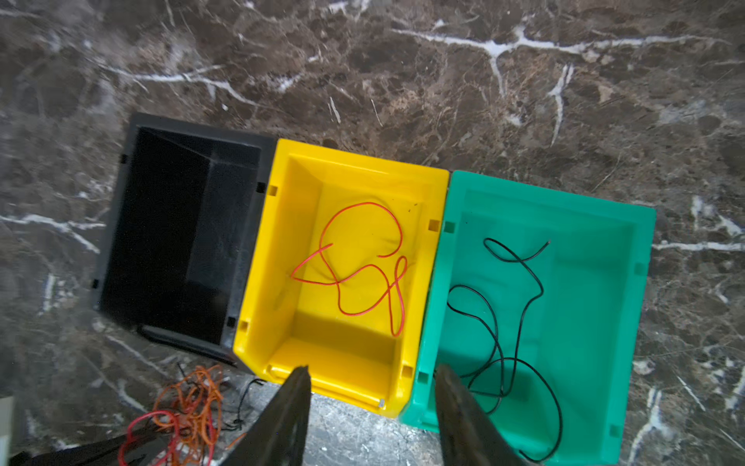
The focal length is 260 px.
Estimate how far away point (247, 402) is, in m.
0.256
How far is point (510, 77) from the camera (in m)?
0.242
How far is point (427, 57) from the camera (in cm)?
25.2
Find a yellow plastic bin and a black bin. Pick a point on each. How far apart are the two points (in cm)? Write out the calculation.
Yellow plastic bin: at (296, 331), depth ~ 24.9 cm
Black bin: at (187, 204), depth ~ 25.0 cm
Difference across the image ~ 15.4 cm
Depth difference = 25.0 - 24.9 = 0.1 cm
Straight-line distance = sqrt(difference across the image**2 + depth difference**2) = sqrt(15.4**2 + 0.1**2) = 15.4 cm
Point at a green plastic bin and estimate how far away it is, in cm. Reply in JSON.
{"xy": [591, 267], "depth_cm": 18.3}
